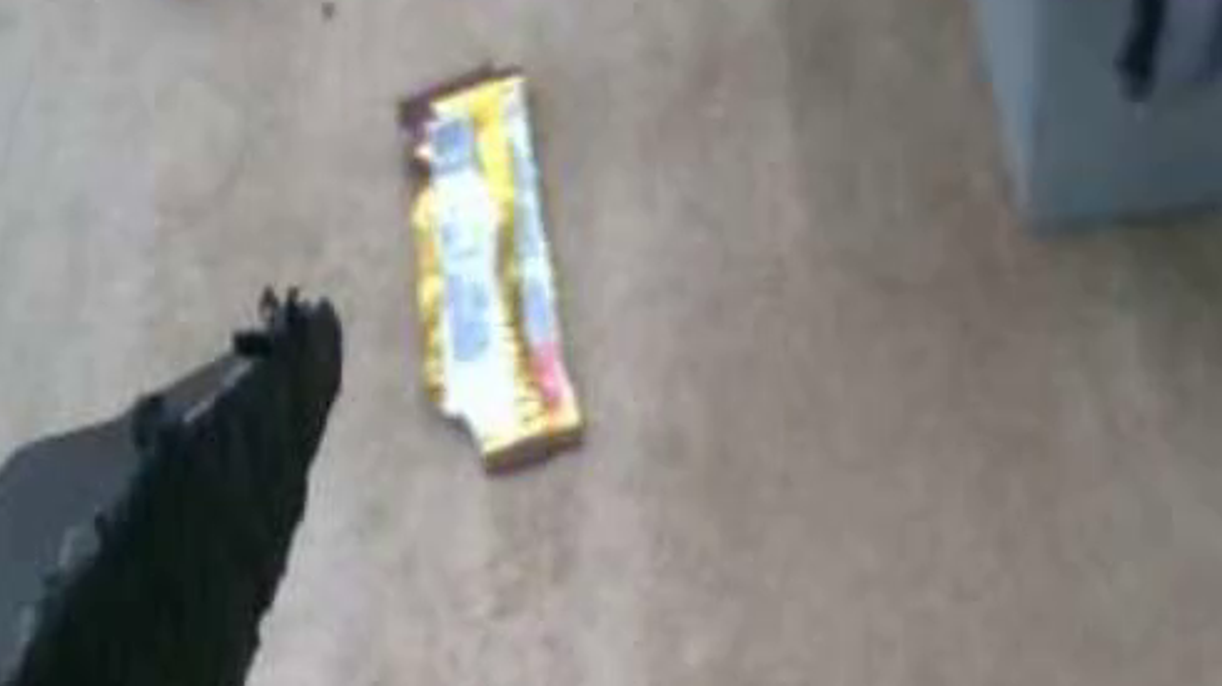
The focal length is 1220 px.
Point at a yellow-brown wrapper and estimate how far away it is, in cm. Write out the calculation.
Position in the image: (490, 270)
Opposite edges: (448, 83), (514, 462)
Span in the image = √((514 − 448)² + (462 − 83)²) = 385 px
Real span ≈ 20.9 cm
Depth = focal length × real span ÷ span in the image = 1220 × 20.9 ÷ 385 = 66.2 cm
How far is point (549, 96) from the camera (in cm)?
74.5
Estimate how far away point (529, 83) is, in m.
0.752
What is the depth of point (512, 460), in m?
0.621
